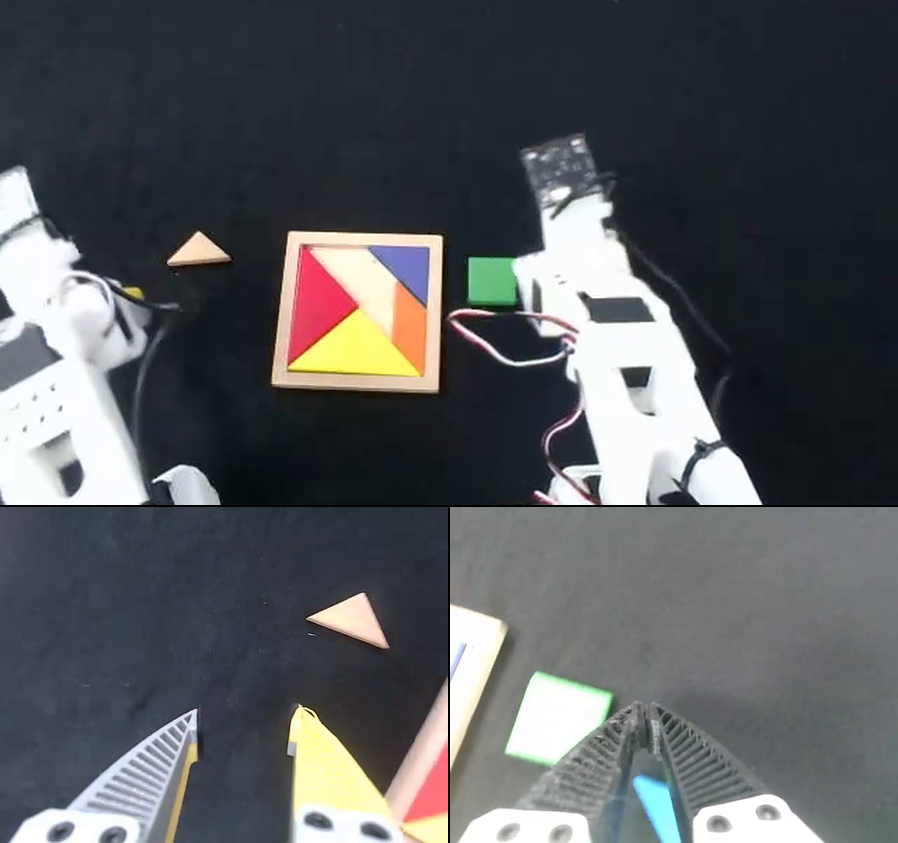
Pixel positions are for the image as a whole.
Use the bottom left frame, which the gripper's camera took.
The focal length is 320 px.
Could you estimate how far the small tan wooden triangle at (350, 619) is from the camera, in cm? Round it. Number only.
18

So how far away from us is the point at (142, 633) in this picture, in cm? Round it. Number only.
19

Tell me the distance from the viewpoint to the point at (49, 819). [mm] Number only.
72

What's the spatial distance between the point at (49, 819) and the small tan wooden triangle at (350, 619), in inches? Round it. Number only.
6

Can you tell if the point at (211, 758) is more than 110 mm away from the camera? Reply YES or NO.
YES

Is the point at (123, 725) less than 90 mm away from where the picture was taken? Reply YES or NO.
NO

